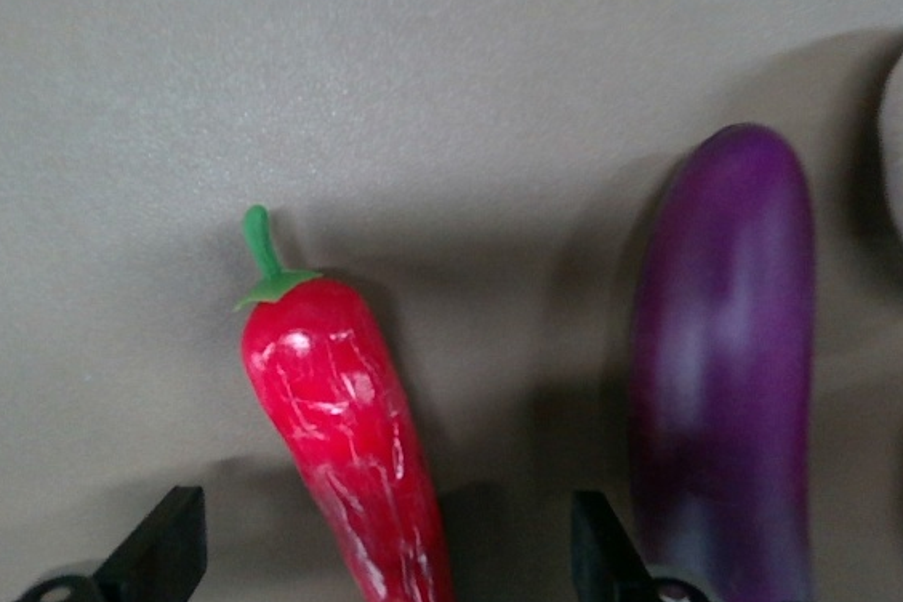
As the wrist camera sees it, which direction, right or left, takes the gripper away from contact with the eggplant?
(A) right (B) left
(B)
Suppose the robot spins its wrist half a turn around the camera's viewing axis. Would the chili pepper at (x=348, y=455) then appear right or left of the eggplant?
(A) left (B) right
(B)
